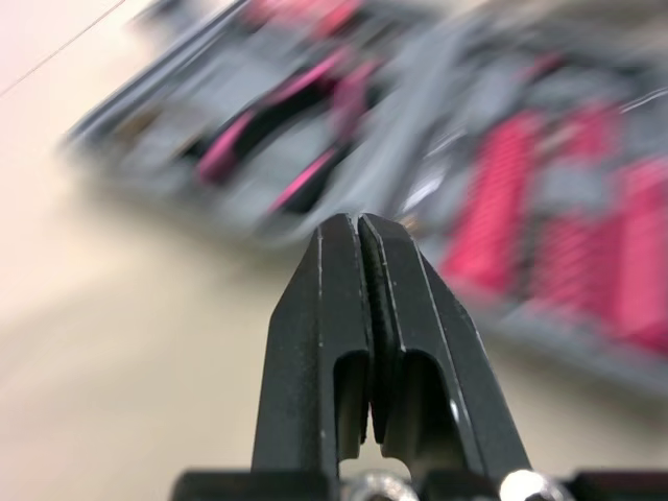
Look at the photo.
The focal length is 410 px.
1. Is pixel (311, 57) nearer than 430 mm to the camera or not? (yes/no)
Yes.
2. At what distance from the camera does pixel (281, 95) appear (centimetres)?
19.1 cm.
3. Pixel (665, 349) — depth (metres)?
0.121 m.
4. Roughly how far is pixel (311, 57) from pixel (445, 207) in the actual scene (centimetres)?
11.8 cm.
